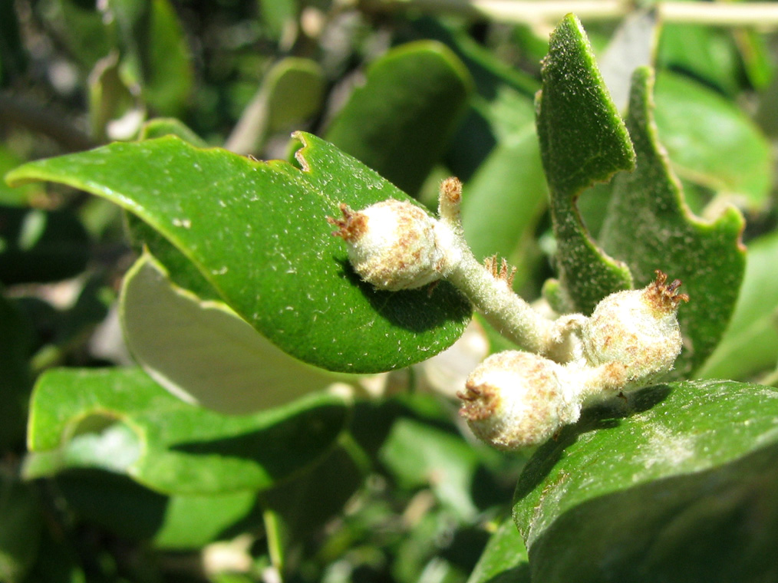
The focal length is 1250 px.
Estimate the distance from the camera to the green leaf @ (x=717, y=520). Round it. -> 3 inches
